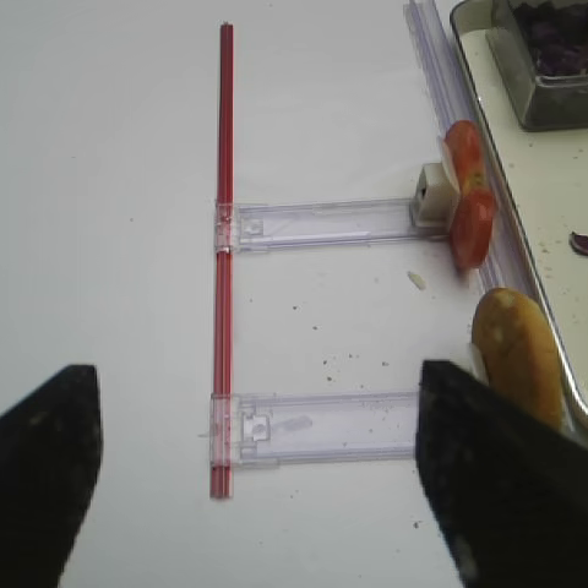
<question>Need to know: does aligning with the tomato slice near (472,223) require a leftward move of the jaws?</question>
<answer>no</answer>
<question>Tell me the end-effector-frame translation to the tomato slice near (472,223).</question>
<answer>right 0.125 m; down 0.032 m; forward 0.223 m</answer>
